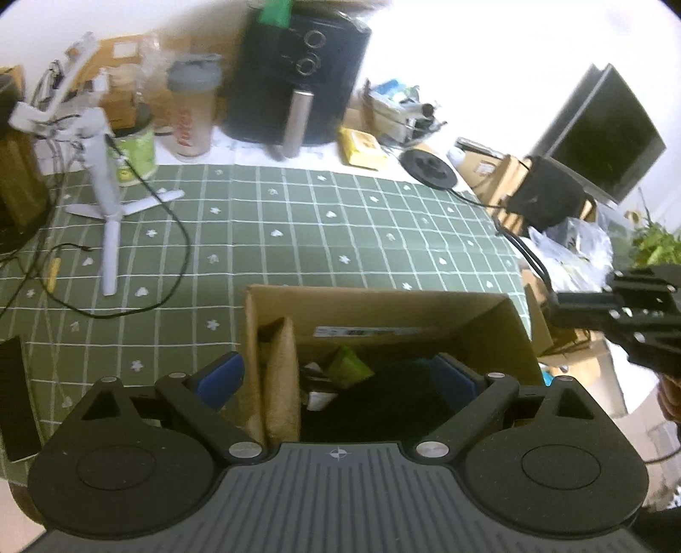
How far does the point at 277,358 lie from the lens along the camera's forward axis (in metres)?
0.221

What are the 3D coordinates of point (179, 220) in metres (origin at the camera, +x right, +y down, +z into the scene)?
(-0.241, -0.097, 0.432)

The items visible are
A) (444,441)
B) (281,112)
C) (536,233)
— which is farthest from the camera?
(536,233)

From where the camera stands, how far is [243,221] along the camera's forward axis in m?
0.468

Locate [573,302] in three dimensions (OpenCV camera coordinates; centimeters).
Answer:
(16.8, 1.3, 17.9)

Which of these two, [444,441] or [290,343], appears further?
[290,343]

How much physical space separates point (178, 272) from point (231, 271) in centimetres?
7.5

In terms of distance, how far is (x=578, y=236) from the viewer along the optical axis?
660 millimetres

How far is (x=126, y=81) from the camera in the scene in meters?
0.318

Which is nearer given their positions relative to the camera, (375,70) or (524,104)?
(375,70)

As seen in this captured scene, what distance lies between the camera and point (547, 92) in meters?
0.862

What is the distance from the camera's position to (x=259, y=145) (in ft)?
1.933

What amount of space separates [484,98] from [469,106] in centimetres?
6.7

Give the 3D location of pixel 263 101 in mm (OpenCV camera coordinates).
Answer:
(-137, -337, 504)

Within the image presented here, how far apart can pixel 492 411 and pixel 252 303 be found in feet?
0.582

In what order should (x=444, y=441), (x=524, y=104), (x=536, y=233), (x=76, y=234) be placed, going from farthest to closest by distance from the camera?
(x=524, y=104), (x=536, y=233), (x=76, y=234), (x=444, y=441)

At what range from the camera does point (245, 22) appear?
396 mm

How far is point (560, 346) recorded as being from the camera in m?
0.723

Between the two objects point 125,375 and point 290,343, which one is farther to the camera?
point 125,375

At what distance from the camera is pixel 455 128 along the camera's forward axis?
40.32 inches

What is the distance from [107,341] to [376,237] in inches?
17.31

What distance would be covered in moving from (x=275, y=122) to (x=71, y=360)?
527 mm

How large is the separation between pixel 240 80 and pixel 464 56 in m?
0.753
